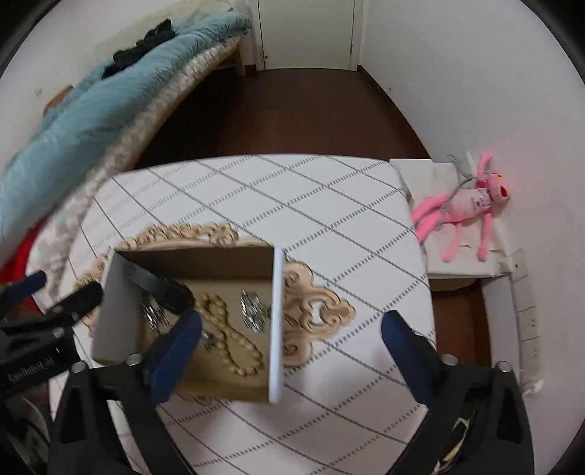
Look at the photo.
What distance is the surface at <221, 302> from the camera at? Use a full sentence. Relative to the camera, the surface at <221, 302> sits at a depth of 22.2 centimetres.
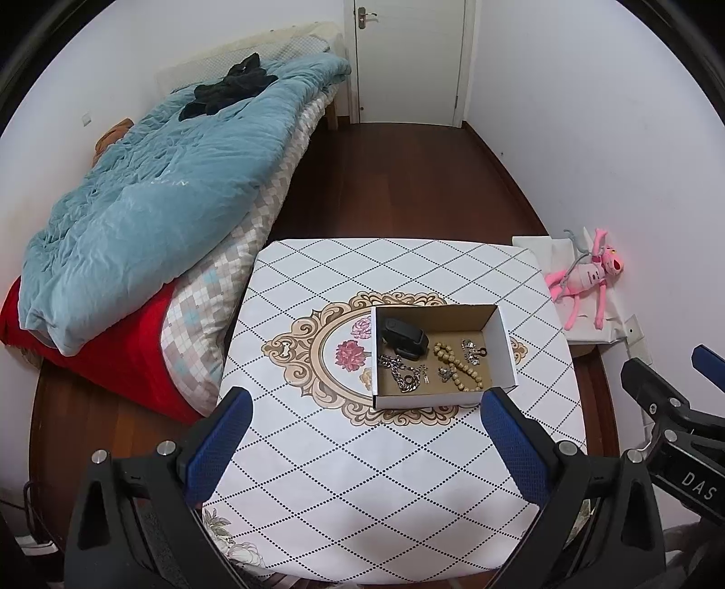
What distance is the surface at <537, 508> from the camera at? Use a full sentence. Relative to the camera, the surface at <537, 508> sits at a depth of 25.9 centimetres.
